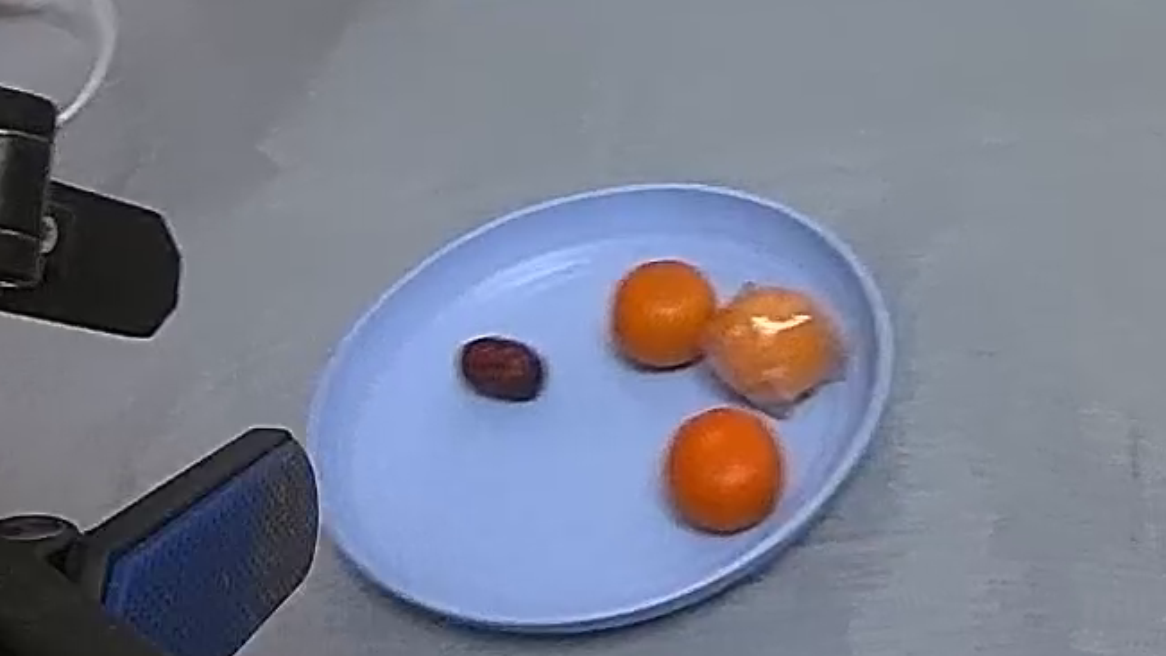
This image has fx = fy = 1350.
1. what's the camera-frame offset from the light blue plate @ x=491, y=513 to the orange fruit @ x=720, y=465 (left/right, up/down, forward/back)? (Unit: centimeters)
7.4 centimeters to the right, 2.4 centimeters up, 2.6 centimeters back.
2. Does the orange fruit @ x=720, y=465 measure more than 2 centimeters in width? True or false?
True.
